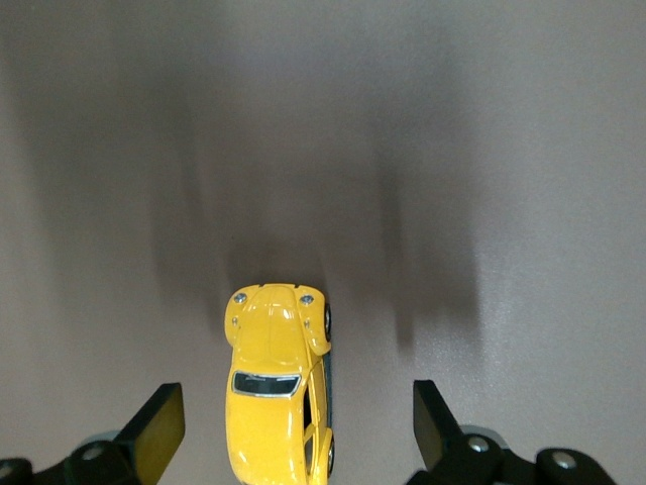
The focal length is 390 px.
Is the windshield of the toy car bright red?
No, the toy car's windshield is dark, with a silvery frame.
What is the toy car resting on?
The toy car is on a plain grey surface.
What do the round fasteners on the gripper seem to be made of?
They seem to be made of metal.
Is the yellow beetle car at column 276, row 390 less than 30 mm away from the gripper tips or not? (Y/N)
Y
